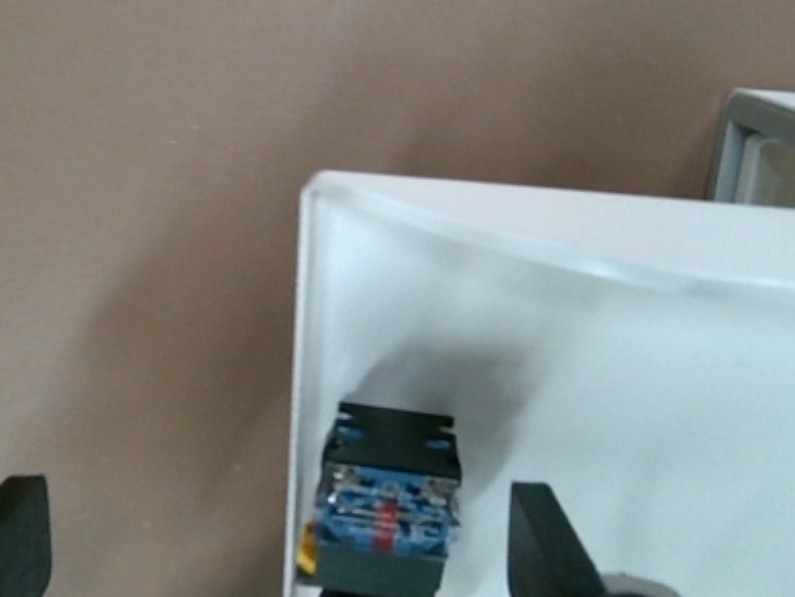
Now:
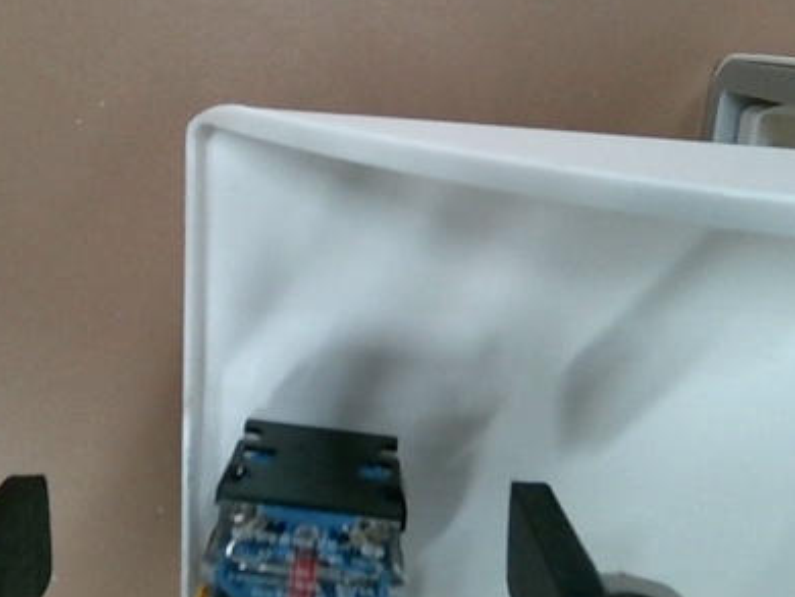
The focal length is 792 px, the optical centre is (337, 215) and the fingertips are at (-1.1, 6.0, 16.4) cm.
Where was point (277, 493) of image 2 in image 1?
[366, 458]
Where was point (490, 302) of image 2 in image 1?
[527, 320]
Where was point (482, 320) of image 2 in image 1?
[520, 333]
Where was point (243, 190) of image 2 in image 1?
[342, 235]
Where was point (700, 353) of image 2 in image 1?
[687, 366]
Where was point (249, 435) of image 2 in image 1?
[343, 414]
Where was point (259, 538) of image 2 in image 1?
[355, 491]
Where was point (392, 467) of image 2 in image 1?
[450, 440]
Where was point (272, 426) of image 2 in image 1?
[360, 408]
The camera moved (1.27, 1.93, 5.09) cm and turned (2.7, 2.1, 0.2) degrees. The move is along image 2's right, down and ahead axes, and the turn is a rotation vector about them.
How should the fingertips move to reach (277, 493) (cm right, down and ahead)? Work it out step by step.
Match in image 1: (366, 458)
Lens distortion: small
With the camera's turn undone = (366, 458) rotated by (-2.7, -2.1, -0.2) degrees = (338, 499)
Parallax in x = 338 - 277 = 61 px
Pixels from centre = 338 - 337 = 1 px
Depth = (focal length · move right - pixels from centre · move ahead) / parallax = (792 · 1.27 - 1 · 5.09) / 61 = (1005.84 - 5.09) / 61 = 1000.75 / 61 = 16.4 cm
Right of the camera = (x - centre x) · depth / focal length = (277 - 337) · 16.4 / 792 = -1.2 cm
Down from the camera = (y - centre y) · depth / focal length = (493 - 215) · 16.4 / 792 = 5.8 cm
From the fingertips = (right, down, depth) - fingertips = (-1.2, 5.8, 16.4) - (-1.1, 6.0, 16.4) = (-0.1, -0.2, 0.0) cm
Is that point where the fingertips would close? yes
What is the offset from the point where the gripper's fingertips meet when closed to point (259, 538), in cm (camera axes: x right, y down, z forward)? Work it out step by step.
Match in image 1: (355, 491)
Lens distortion: small
With the camera's turn undone = (355, 491) rotated by (-2.7, -2.1, -0.2) degrees = (327, 534)
Parallax in x = 327 - 259 = 68 px
Pixels from centre = 327 - 337 = -10 px
Depth = (focal length · move right - pixels from centre · move ahead) / parallax = (792 · 1.27 - (-10) · 5.09) / 68 = (1005.84 - (-50.9)) / 68 = 1056.74 / 68 = 15.5 cm
Right of the camera = (x - centre x) · depth / focal length = (259 - 337) · 15.5 / 792 = -1.5 cm
Down from the camera = (y - centre y) · depth / focal length = (538 - 215) · 15.5 / 792 = 6.3 cm
From the fingertips = (right, down, depth) - fingertips = (-1.5, 6.3, 15.5) - (-1.1, 6.0, 16.4) = (-0.4, 0.3, -0.9) cm
Is that point where the fingertips would close? yes
